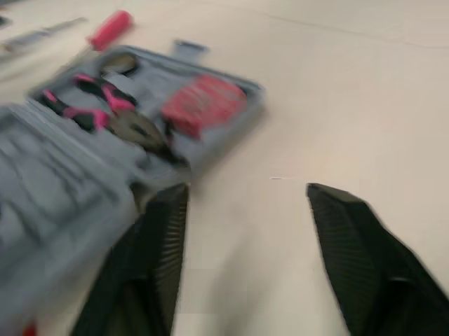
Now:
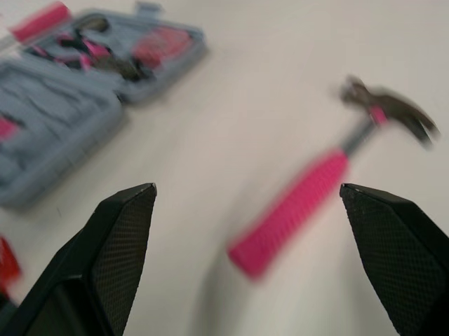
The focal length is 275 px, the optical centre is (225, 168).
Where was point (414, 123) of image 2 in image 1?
out of view
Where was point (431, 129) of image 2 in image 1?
out of view
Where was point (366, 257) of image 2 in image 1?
on the gripper
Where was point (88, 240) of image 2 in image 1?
on the gripper
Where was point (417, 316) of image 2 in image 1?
on the gripper
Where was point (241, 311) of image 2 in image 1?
out of view
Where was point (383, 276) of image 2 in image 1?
on the gripper
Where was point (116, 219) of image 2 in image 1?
on the gripper
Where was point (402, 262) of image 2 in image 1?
on the gripper
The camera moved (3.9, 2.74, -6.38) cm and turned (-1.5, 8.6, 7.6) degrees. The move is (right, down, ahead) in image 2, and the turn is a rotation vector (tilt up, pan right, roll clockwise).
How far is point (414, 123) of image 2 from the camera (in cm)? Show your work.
In image 1: out of view, so can't triangulate
Estimated depth ≈ 18.7 cm
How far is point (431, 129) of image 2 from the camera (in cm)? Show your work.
In image 1: out of view, so can't triangulate
Estimated depth ≈ 18.2 cm
